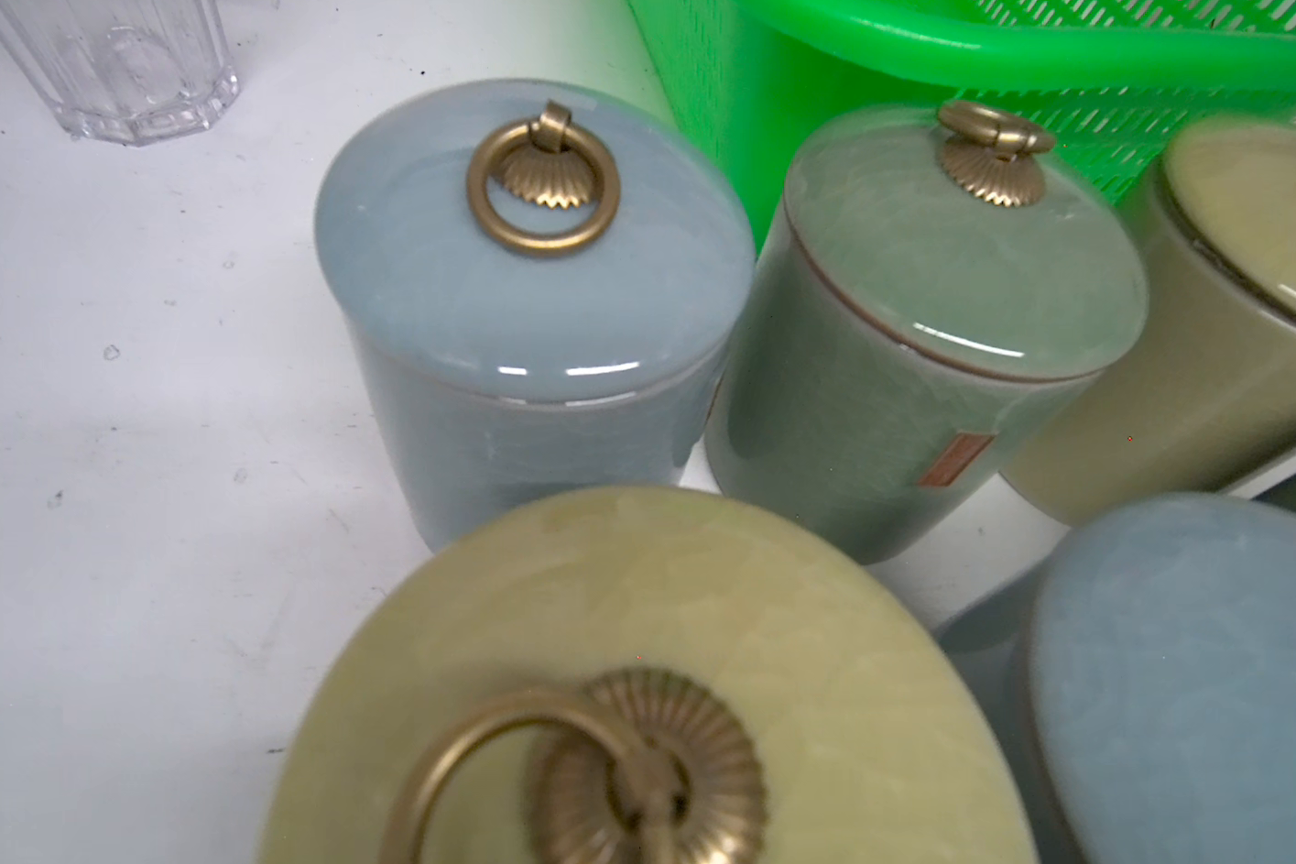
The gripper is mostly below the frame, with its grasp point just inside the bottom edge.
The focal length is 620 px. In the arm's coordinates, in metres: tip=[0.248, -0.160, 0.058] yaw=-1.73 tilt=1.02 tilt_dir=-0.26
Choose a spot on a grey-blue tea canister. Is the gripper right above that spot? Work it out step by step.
Grey-blue tea canister: at (1249, 705)
Spot straight below the gripper: (638, 862)
Error right in the image ≈ 0.068 m
Error up in the image ≈ 0.014 m
Image right, in the arm's axes = (cos(yaw), sin(yaw)) = (cos(-1.73), sin(-1.73)) = (-0.159, -0.987)
Image up, in the arm's axes = (-sin(yaw), cos(yaw)) = (0.987, -0.159)
Move = error right * image right + error up * image up = 0.068 * (-0.159, -0.987) + 0.014 * (0.987, -0.159) = (0.003, -0.069) m
New position = tip + move = (0.248, -0.160) + (0.003, -0.069) = (0.251, -0.229) m
Distance to move = sqrt(0.003^2 + (-0.069)^2) = 0.069 m
Lined up (within 0.02 m)? 0.069 >= 0.02, so no
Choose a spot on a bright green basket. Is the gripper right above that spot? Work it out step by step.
Bright green basket: at (1116, 57)
Spot straight below the gripper: (638, 862)
Error right in the image ≈ 0.113 m
Error up in the image ≈ 0.163 m
Image right, in the arm's axes = (cos(yaw), sin(yaw)) = (cos(-1.73), sin(-1.73)) = (-0.159, -0.987)
Image up, in the arm's axes = (-sin(yaw), cos(yaw)) = (0.987, -0.159)
Move = error right * image right + error up * image up = 0.113 * (-0.159, -0.987) + 0.163 * (0.987, -0.159) = (0.143, -0.137) m
New position = tip + move = (0.248, -0.160) + (0.143, -0.137) = (0.391, -0.297) m
Distance to move = sqrt(0.143^2 + (-0.137)^2) = 0.198 m
Lined up (within 0.02 m)? 0.198 >= 0.02, so no
